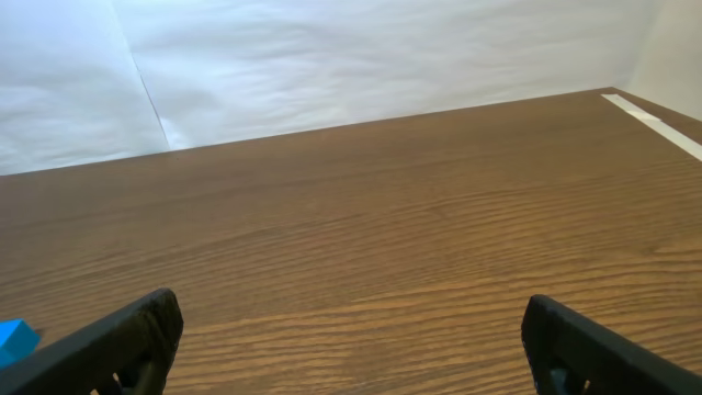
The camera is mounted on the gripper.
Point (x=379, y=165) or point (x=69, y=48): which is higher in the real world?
Point (x=69, y=48).
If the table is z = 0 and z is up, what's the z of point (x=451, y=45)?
0.112 m.
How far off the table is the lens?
0.247 m.
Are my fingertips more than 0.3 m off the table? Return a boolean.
False.
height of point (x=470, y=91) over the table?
0.029 m.
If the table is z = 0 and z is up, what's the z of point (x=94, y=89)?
0.116 m.
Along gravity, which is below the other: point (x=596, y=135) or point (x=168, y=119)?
Point (x=596, y=135).
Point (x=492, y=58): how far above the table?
0.081 m.
